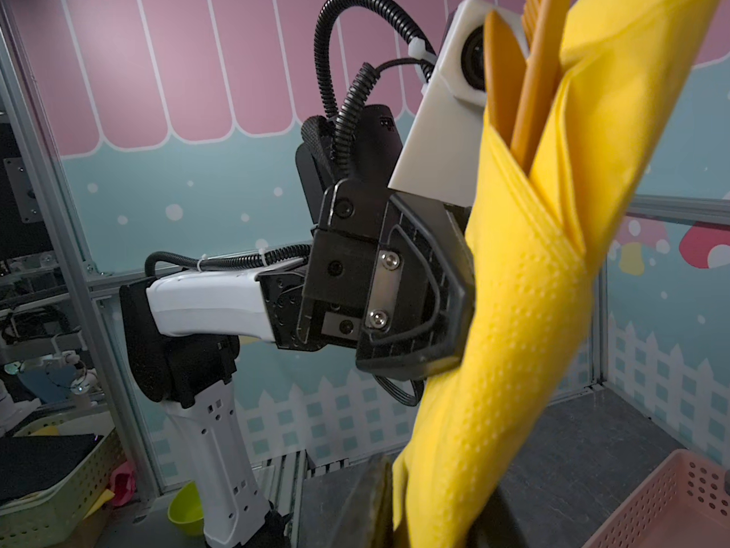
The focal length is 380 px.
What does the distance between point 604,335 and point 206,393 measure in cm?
85.8

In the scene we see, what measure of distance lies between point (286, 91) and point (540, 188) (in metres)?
0.749

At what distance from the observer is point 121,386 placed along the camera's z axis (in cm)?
79.7

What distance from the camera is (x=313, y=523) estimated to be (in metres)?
0.699

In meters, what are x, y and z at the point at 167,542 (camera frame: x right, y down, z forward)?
(-0.324, 0.426, 0.732)

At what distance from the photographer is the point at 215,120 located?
72.8 centimetres

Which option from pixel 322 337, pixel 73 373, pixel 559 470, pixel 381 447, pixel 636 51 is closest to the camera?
pixel 636 51

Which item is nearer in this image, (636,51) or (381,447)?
(636,51)

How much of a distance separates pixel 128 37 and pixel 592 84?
2.729 ft

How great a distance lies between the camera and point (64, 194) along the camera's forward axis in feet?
2.399

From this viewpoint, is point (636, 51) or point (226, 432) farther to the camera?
point (226, 432)

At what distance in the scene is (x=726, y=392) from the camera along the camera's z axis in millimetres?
571

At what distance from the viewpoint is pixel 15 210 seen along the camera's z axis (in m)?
0.834

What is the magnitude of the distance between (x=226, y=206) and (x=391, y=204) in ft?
2.211

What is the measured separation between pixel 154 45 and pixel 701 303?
1.031 meters

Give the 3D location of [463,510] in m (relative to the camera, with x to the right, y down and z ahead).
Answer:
(0.018, 0.040, 0.068)

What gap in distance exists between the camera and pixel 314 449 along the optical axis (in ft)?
2.893

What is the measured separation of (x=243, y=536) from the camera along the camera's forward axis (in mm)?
505

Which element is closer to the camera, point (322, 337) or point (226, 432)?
point (322, 337)

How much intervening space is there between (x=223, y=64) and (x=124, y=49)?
0.149 metres

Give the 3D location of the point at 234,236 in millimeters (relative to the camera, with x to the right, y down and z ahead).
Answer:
(-237, -68, 774)

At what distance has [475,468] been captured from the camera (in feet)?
0.217

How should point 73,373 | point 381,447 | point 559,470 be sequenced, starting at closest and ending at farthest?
point 559,470 < point 381,447 < point 73,373
